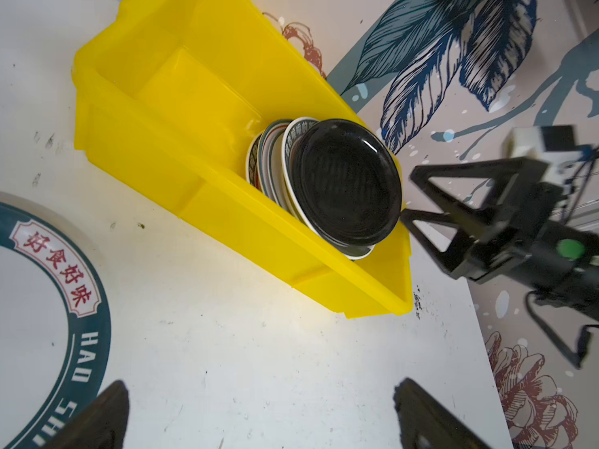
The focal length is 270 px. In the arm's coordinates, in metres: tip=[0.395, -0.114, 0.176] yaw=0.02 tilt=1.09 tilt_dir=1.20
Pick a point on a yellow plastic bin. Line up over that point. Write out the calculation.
Yellow plastic bin: pixel (191, 73)
Going straight down, the gripper lands at: (133, 395)
Error right in the picture ≈ -0.003 m
Error up in the picture ≈ 0.343 m
Picture right, in the arm's axes = (cos(yaw), sin(yaw)) = (cos(0.02), sin(0.02)) = (1.000, 0.020)
Picture up, in the arm's axes = (-sin(yaw), cos(yaw)) = (-0.020, 1.000)
Move = error right × picture right + error up × picture up = -0.003 × (1.000, 0.020) + 0.343 × (-0.020, 1.000) = (-0.010, 0.343) m
Target = tip + move = (0.395, -0.114) + (-0.010, 0.343) = (0.385, 0.229) m
Distance to move = √((-0.010)² + 0.343²) = 0.343 m
Already lined up (within 0.02 m)? 0.343 ≥ 0.02, so no
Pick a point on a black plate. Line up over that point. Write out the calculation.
Black plate: pixel (345, 177)
Going straight down, the gripper lands at: (133, 395)
Error right in the picture ≈ 0.198 m
Error up in the picture ≈ 0.236 m
Picture right, in the arm's axes = (cos(yaw), sin(yaw)) = (cos(0.02), sin(0.02)) = (1.000, 0.020)
Picture up, in the arm's axes = (-sin(yaw), cos(yaw)) = (-0.020, 1.000)
Move = error right × picture right + error up × picture up = 0.198 × (1.000, 0.020) + 0.236 × (-0.020, 1.000) = (0.193, 0.240) m
Target = tip + move = (0.395, -0.114) + (0.193, 0.240) = (0.588, 0.126) m
Distance to move = √(0.193² + 0.240²) = 0.308 m
Already lined up (within 0.02 m)? 0.308 ≥ 0.02, so no
